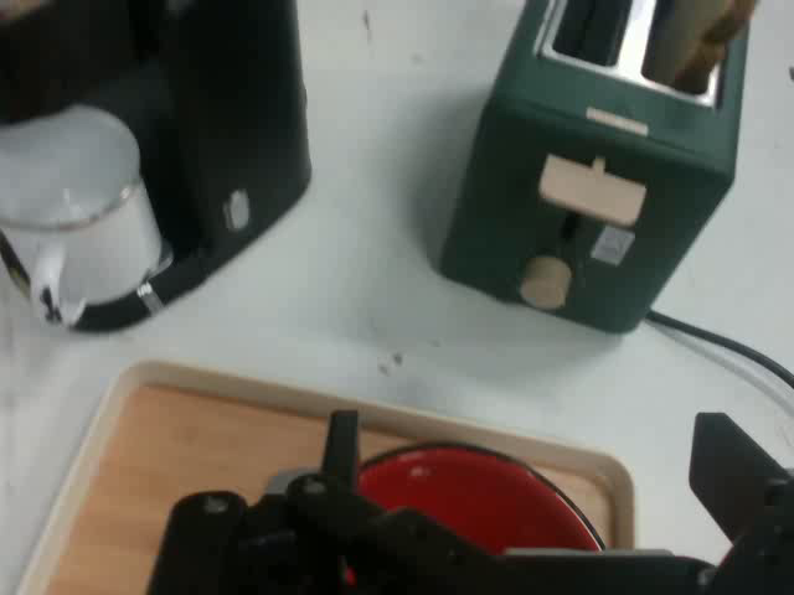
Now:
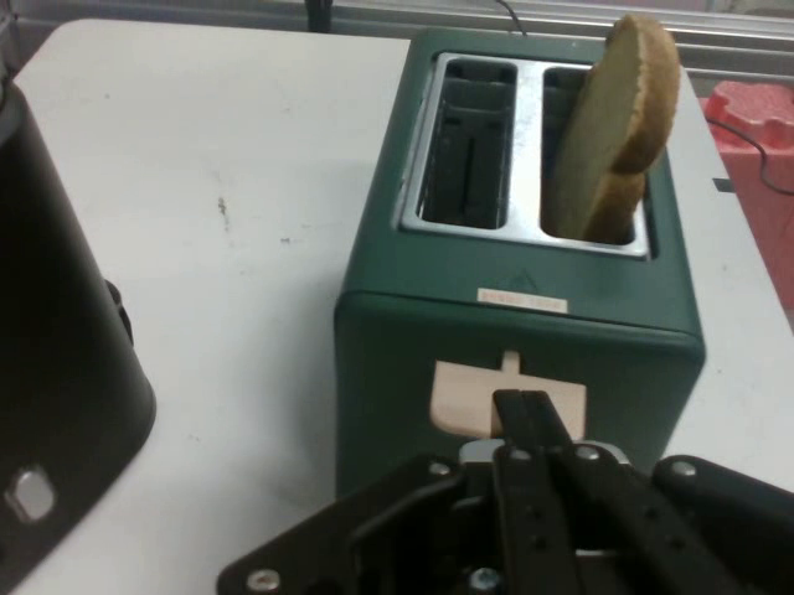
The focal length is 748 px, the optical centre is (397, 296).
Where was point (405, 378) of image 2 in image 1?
[520, 166]
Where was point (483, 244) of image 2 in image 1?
[596, 77]
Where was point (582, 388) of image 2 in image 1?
[643, 189]
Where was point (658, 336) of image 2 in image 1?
[705, 161]
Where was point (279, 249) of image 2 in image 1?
[410, 65]
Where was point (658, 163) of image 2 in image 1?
[739, 38]
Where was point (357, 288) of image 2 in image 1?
[503, 95]
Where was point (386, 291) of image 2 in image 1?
[523, 100]
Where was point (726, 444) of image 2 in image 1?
[737, 273]
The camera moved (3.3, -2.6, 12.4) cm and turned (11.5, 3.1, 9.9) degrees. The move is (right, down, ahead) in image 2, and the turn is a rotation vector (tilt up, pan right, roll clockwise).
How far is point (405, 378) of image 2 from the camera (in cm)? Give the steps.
Match in image 1: (520, 166)
Lens distortion: small
With the camera's turn undone = (520, 166) rotated by (-11.5, -3.1, -9.9) degrees = (466, 302)
Disparity in y = 302 - 378 = -76 px
Pixels from centre = 302 - 296 = 6 px
Depth = (focal length × move down - pixels from centre × move ahead) / disparity = (748 × (-2.6) - 6 × 12.4) / (-76) = (-1944.8 - 74.4) / (-76) = -2019.2 / (-76) = 26.6 cm
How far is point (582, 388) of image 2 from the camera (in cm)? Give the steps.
Match in image 1: (643, 189)
Lens distortion: small
With the camera's turn undone = (643, 189) rotated by (-11.5, -3.1, -9.9) degrees = (587, 304)
Disparity in y = 304 - 388 = -84 px
Pixels from centre = 304 - 296 = 8 px
Depth = (focal length × move down - pixels from centre × move ahead) / disparity = (748 × (-2.6) - 8 × 12.4) / (-84) = (-1944.8 - 99.2) / (-84) = -2044 / (-84) = 24.3 cm
